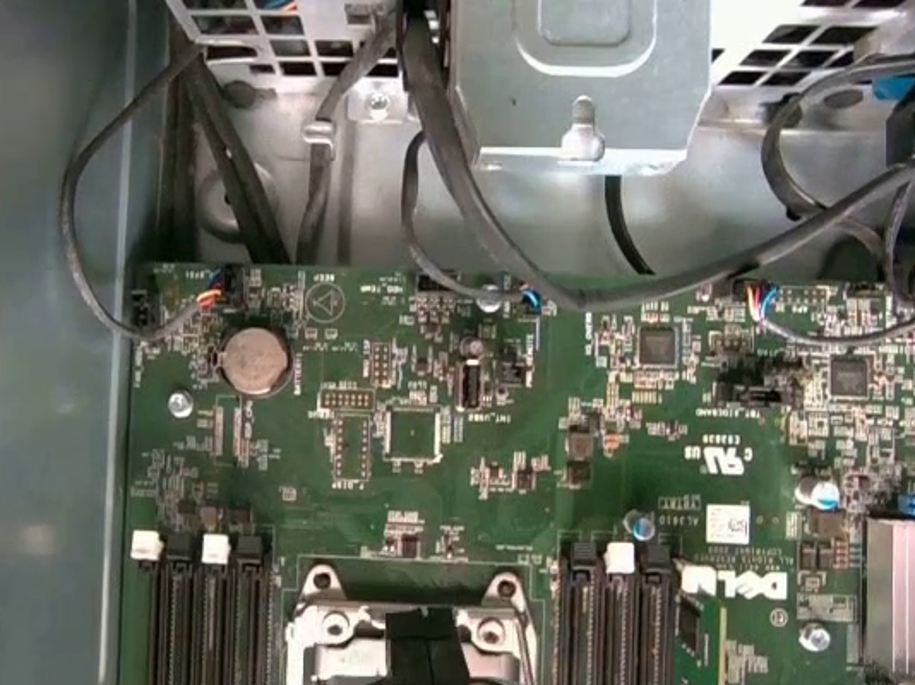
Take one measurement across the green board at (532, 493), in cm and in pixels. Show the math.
Actual size ≈ 22.6 cm
Edges: (129, 435), (861, 541)
Size in pixels = √((861 - 129)² + (541 - 435)²) = 740 px
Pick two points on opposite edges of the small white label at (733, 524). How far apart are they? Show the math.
Actual size ≈ 1.3 cm
Edges: (706, 524), (749, 524)
Size in pixels = 749 - 706 = 43 px
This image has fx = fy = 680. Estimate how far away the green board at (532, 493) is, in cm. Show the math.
Distance from the camera = focal length · actual size / size in pixels = 680 · 22.6 / 740 = 20.8 cm
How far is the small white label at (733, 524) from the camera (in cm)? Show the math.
Distance from the camera = focal length · actual size / size in pixels = 680 · 1.3 / 43 = 20.6 cm
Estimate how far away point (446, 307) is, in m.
0.210
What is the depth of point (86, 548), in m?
0.192
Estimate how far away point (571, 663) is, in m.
0.202
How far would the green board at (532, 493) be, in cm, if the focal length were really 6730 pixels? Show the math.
Distance from the camera = focal length · actual size / size in pixels = 6730 · 22.6 / 740 = 205.5 cm
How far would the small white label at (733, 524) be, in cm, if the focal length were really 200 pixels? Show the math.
Distance from the camera = focal length · actual size / size in pixels = 200 · 1.3 / 43 = 6.0 cm
